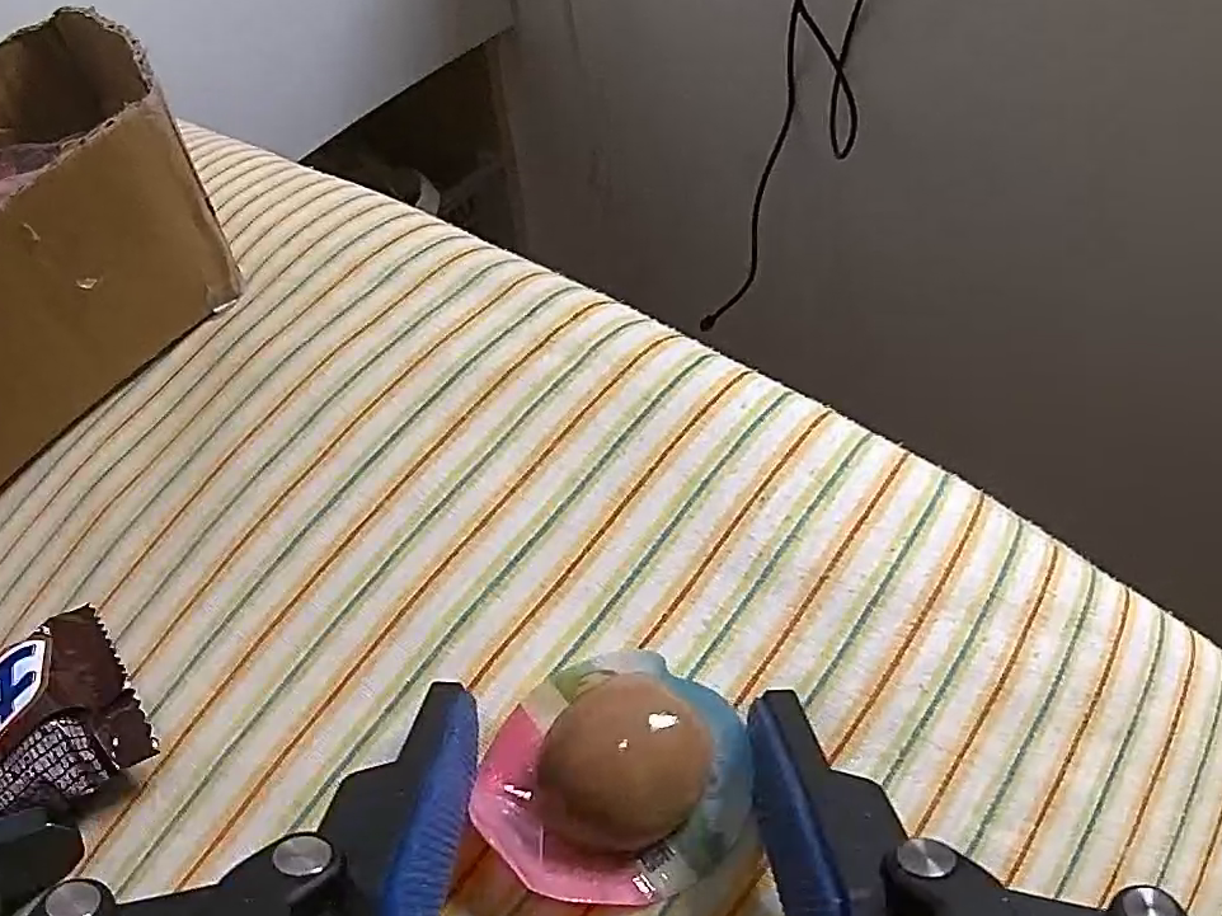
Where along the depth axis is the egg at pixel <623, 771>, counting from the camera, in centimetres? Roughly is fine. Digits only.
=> 11
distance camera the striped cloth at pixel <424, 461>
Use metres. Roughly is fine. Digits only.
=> 0.15
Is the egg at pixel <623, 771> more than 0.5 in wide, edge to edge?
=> Yes
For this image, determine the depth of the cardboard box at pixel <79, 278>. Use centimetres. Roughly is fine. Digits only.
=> 14
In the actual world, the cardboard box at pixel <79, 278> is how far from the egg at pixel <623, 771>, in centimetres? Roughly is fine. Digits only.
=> 15
